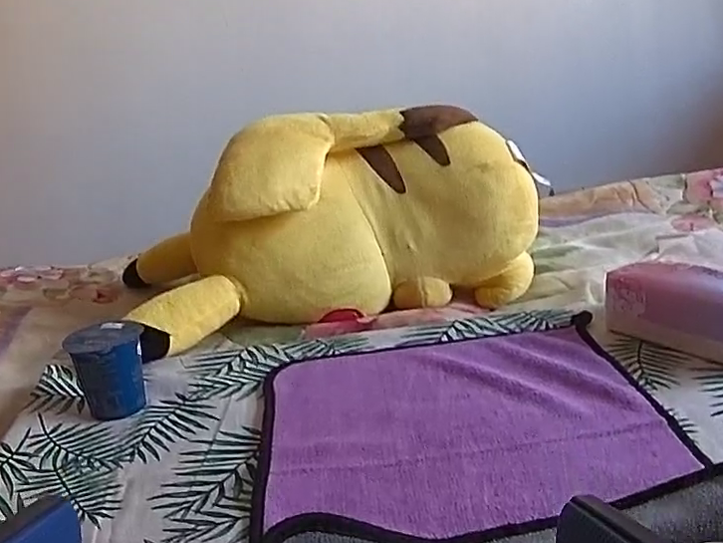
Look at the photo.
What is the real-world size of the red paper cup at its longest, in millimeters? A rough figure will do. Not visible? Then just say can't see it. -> can't see it
Where in the image do you see a yellow plush toy, and how far from the camera (in millimeters)? Not visible? Then just say can't see it. -> (367,229), 755 mm
Point to a tissue pack, then give the depth in millimeters. Not visible? Then just say can't see it. -> (701,314), 538 mm
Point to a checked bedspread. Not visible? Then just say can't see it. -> can't see it
Give me the longest visible dimension of the blue cup. [millimeters] A rough figure will do. Not visible? Then just say can't see it. -> 79
